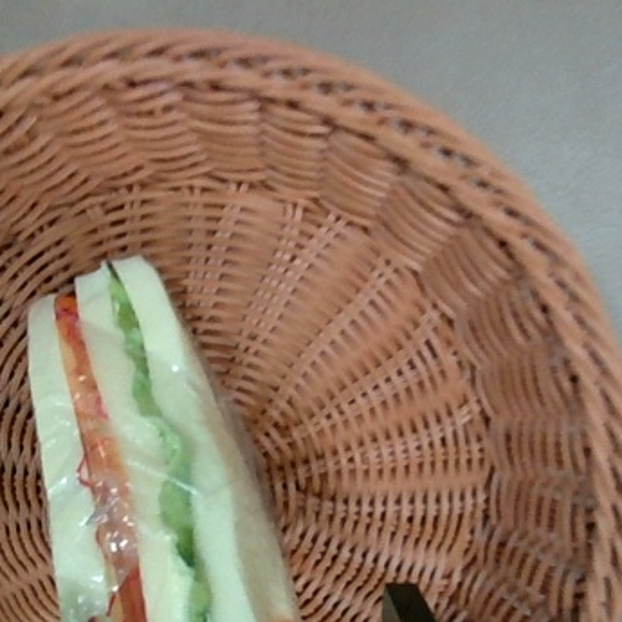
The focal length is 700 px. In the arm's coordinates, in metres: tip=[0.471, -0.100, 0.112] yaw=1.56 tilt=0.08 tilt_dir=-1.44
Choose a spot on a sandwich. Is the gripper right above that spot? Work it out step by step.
Sandwich: pixel (152, 536)
Going straight down, the gripper lands at: (233, 552)
Error right in the picture ≈ -0.021 m
Error up in the picture ≈ 0.004 m
Picture right, in the arm's axes = (cos(yaw), sin(yaw)) = (cos(1.56), sin(1.56)) = (0.011, 1.000)
Picture up, in the arm's axes = (-sin(yaw), cos(yaw)) = (-1.000, 0.011)
Move = error right * picture right + error up * picture up = -0.021 * (0.011, 1.000) + 0.004 * (-1.000, 0.011) = (-0.004, -0.021) m
Goal = tip + move = (0.471, -0.100) + (-0.004, -0.021) = (0.467, -0.121) m
Distance to move = sqrt((-0.004)^2 + (-0.021)^2) = 0.021 m
Lined up (within 0.02 m)? 0.021 >= 0.02, so no
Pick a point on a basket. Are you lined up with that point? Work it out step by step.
Basket: pixel (448, 339)
Going straight down, the gripper lands at: (233, 552)
Error right in the picture ≈ 0.068 m
Error up in the picture ≈ 0.045 m
Picture right, in the arm's axes = (cos(yaw), sin(yaw)) = (cos(1.56), sin(1.56)) = (0.011, 1.000)
Picture up, in the arm's axes = (-sin(yaw), cos(yaw)) = (-1.000, 0.011)
Move = error right * picture right + error up * picture up = 0.068 * (0.011, 1.000) + 0.045 * (-1.000, 0.011) = (-0.044, 0.068) m
Goal = tip + move = (0.471, -0.100) + (-0.044, 0.068) = (0.427, -0.032) m
Distance to move = sqrt((-0.044)^2 + 0.068^2) = 0.081 m
Lined up (within 0.02 m)? 0.081 >= 0.02, so no
